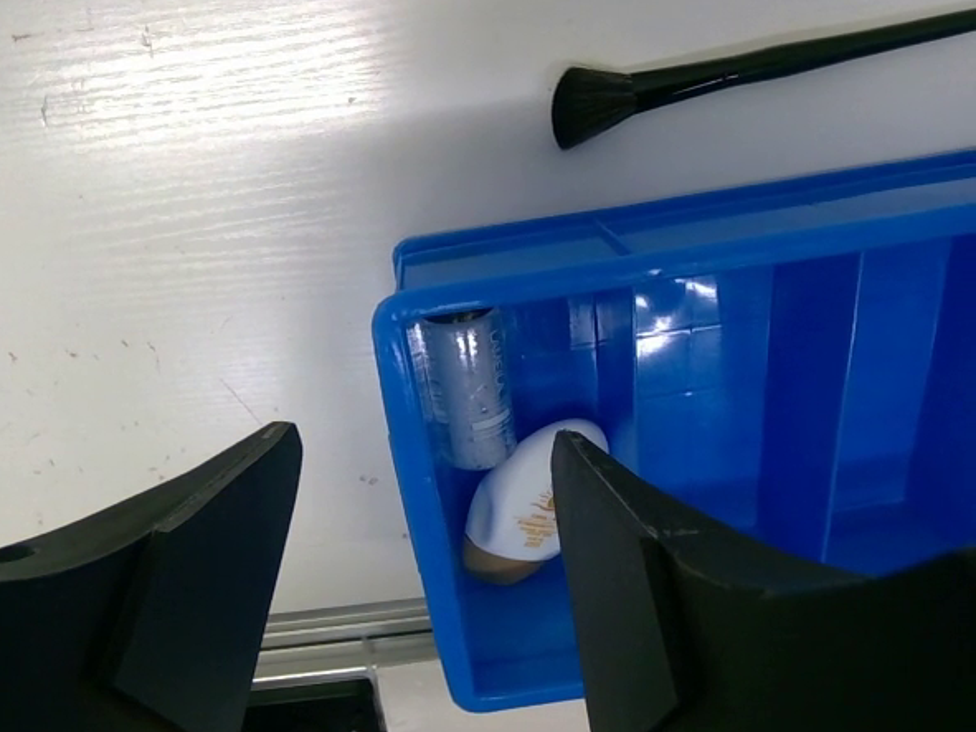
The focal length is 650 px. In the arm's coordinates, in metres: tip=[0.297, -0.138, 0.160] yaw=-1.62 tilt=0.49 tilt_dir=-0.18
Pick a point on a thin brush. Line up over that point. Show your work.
Thin brush: pixel (596, 101)
Where the gripper would land: (415, 342)
Offset right in the picture ~ 0.074 m
Offset up in the picture ~ 0.073 m
Picture right, in the arm's axes = (cos(yaw), sin(yaw)) = (cos(-1.62), sin(-1.62)) = (-0.049, -0.999)
Picture up, in the arm's axes = (-sin(yaw), cos(yaw)) = (0.999, -0.049)
Move = offset right * picture right + offset up * picture up = 0.074 * (-0.049, -0.999) + 0.073 * (0.999, -0.049) = (0.069, -0.078) m
Goal = tip + move = (0.297, -0.138) + (0.069, -0.078) = (0.366, -0.216) m
Distance to move = sqrt(0.069**2 + (-0.078)**2) = 0.104 m
Already lined up (within 0.02 m)? 0.104 >= 0.02, so no
